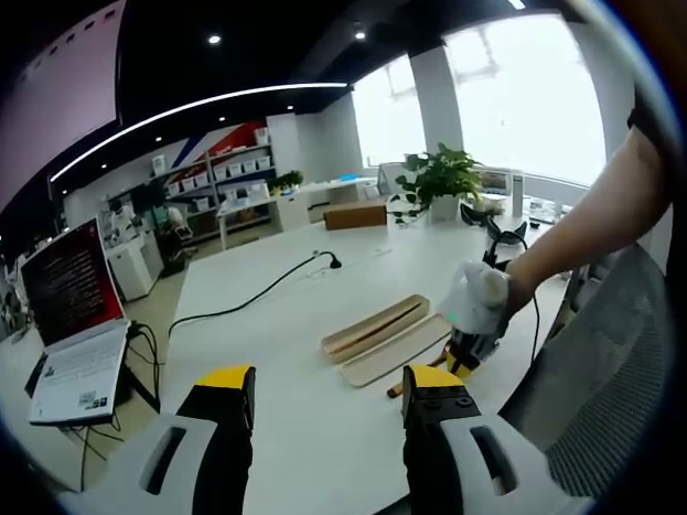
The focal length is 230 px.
depth of the point at (317, 121)
Answer in a sentence. Answer: Relative to the camera, the point at (317, 121) sits at a depth of 222.1 in.
Identify the one closer to the camera: the point at (178, 389) or the point at (159, 340). Answer in a sentence. Answer: Of the point at (178, 389) and the point at (159, 340), the lower depth value goes to the point at (178, 389).
depth check: the point at (524, 294) beyond the point at (330, 414)? (Y/N) Answer: N
The point at (309, 149) nearer to the lens than the point at (196, 261)? (Y/N) Answer: N
How far are the point at (196, 261) and the point at (178, 389) from each other? Answer in a sentence. Answer: Measured point to point, the point at (196, 261) and the point at (178, 389) are 33.8 in apart.
Tell me the distance between the point at (317, 121) and the point at (159, 340). Answer in a sentence. Answer: The distance separating the point at (317, 121) and the point at (159, 340) is roughly 242.4 in.
Straight-line distance, the point at (309, 149) to the point at (330, 414)? Answer in a sentence. Answer: The distance from the point at (309, 149) to the point at (330, 414) is 249.9 in.
